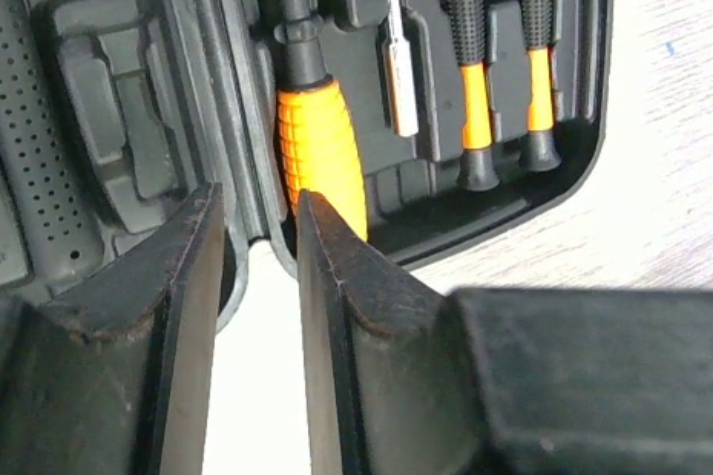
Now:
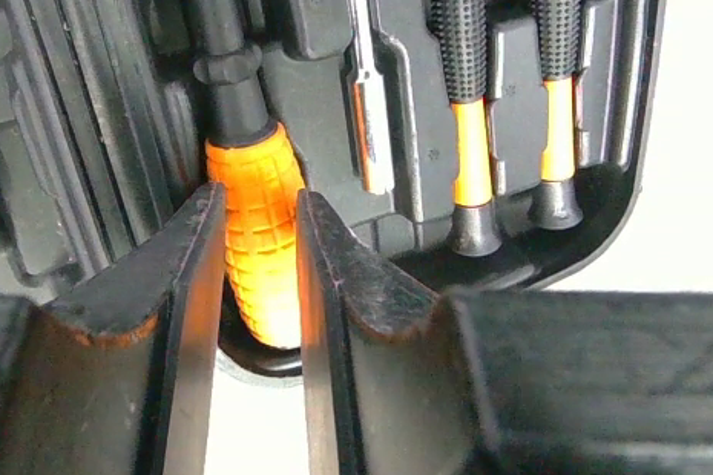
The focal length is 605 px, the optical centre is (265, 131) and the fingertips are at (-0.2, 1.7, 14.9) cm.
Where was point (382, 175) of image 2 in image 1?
[408, 121]
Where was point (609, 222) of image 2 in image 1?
[581, 164]
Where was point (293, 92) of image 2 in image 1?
[341, 55]
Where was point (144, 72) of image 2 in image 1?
[242, 31]
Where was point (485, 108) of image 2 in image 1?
[484, 69]
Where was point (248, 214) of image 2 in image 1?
[310, 145]
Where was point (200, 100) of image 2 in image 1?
[278, 56]
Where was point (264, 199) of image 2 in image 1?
[321, 135]
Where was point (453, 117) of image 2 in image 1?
[461, 76]
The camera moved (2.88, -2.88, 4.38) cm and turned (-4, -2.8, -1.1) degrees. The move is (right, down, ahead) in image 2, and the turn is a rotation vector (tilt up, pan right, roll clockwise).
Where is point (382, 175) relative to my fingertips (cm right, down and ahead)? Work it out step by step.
Same point in image 1: (408, 121)
Lens distortion: small
Corrected for the turn = (408, 121) rotated by (4, 2.8, 1.1) degrees = (441, 81)
Disparity in y = 81 − 175 = -94 px
Pixels from centre = 81 − 131 = -50 px
Depth = (focal length × move down − pixels from centre × move ahead) / disparity = (605 × (-2.88) − (-50) × 4.38) / (-94) = (-1742.4 − (-219)) / (-94) = -1523.4 / (-94) = 16.2 cm
Right of the camera = (x − centre x) × depth / focal length = (382 − 265) × 16.2 / 605 = 3.1 cm
Down from the camera = (y − centre y) × depth / focal length = (175 − 131) × 16.2 / 605 = 1.2 cm
Offset = (right, down, depth) − fingertips = (3.1, 1.2, 16.2) − (-0.2, 1.7, 14.9) = (3.3, -0.5, 1.3) cm
Between the fingers? maybe
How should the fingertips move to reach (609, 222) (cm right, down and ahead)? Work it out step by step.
Same point in image 1: (581, 164)
Lens distortion: small
Corrected for the turn = (581, 164) rotated by (4, 2.8, 1.1) degrees = (619, 129)
Disparity in y = 129 − 222 = -93 px
Pixels from centre = 129 − 131 = -2 px
Depth = (focal length × move down − pixels from centre × move ahead) / disparity = (605 × (-2.88) − (-2) × 4.38) / (-93) = (-1742.4 − (-8.76)) / (-93) = -1733.64 / (-93) = 18.6 cm
Right of the camera = (x − centre x) × depth / focal length = (609 − 265) × 18.6 / 605 = 10.6 cm
Down from the camera = (y − centre y) × depth / focal length = (222 − 131) × 18.6 / 605 = 2.8 cm
Offset = (right, down, depth) − fingertips = (10.6, 2.8, 18.6) − (-0.2, 1.7, 14.9) = (10.8, 1.1, 3.7) cm
Between the fingers? no
